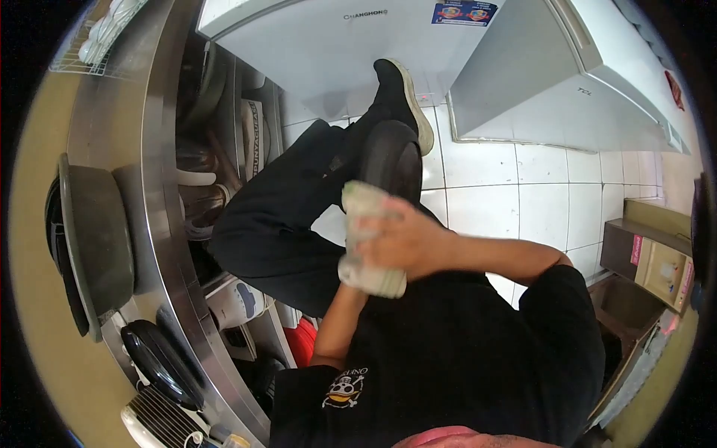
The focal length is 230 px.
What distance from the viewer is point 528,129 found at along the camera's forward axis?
2.529 ft

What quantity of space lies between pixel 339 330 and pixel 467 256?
0.257 m

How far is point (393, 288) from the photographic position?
1.017 ft

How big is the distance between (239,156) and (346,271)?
1.624ft

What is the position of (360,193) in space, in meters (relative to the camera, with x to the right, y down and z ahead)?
(0.005, -0.055, 0.328)

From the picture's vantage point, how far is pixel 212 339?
379 millimetres

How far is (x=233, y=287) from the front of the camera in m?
0.543

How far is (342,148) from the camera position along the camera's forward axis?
427 millimetres

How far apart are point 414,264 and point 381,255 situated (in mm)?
48

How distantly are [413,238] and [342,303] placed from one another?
18.2 centimetres

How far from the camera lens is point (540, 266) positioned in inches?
11.16

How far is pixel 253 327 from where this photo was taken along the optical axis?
26.79 inches

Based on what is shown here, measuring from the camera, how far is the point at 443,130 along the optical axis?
88.8 centimetres

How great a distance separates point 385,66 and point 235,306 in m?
0.723

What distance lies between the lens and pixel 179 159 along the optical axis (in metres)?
0.502

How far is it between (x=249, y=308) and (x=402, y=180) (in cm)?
54.3

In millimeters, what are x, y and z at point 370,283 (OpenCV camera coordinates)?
(18, 71, 313)

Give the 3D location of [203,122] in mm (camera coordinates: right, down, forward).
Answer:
(-459, -326, 509)
